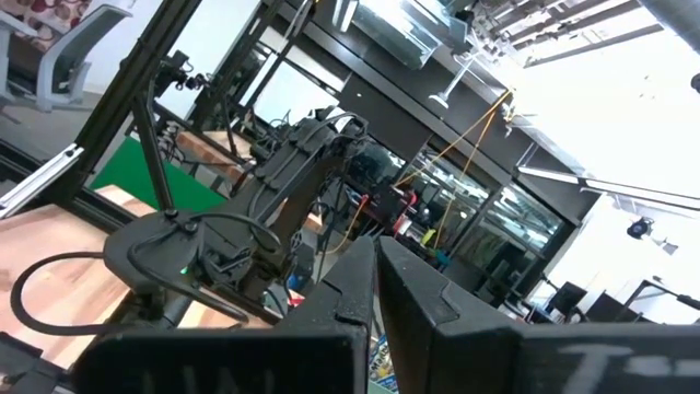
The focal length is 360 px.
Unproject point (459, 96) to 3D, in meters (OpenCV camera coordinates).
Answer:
(1.501, -1.324, 4.735)

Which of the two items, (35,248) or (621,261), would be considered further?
(621,261)

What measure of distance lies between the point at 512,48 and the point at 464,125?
1.37 meters

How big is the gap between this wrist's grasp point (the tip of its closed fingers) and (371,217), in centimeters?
449.7

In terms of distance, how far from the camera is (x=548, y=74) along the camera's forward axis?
3.58 m

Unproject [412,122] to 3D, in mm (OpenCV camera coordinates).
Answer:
(869, -981, 4707)

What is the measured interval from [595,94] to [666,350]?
4197 millimetres

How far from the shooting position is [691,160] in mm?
3098

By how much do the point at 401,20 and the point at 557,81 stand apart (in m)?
1.73

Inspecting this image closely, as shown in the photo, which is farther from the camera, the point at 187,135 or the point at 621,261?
the point at 621,261

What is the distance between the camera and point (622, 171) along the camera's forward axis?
3946mm

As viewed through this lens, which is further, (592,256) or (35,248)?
(592,256)

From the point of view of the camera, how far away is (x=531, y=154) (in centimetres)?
479.3

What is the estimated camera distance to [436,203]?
477.6 cm

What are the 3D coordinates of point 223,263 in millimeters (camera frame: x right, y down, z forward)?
(-127, 69, 369)

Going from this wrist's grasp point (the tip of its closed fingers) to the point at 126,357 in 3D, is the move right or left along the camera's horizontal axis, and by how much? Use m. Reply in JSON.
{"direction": "left", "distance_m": 0.032}

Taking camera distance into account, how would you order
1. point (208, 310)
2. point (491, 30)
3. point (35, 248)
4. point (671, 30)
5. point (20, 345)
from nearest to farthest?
point (20, 345) → point (35, 248) → point (208, 310) → point (671, 30) → point (491, 30)

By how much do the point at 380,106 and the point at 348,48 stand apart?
2.801 ft

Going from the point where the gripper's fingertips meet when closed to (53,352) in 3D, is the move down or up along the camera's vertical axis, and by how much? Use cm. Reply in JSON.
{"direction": "down", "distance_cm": 14.4}

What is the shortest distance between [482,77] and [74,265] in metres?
4.72

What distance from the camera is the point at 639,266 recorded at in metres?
4.73

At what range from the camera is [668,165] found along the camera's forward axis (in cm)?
335.4

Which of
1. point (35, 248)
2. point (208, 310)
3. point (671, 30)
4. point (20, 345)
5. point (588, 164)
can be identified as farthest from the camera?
point (588, 164)

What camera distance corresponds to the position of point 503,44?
11.400 feet

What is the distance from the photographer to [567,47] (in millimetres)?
3091

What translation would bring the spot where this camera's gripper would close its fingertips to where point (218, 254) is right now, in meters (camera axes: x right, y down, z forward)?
(-0.142, 0.041, 0.256)

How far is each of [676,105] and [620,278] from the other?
2.81 metres
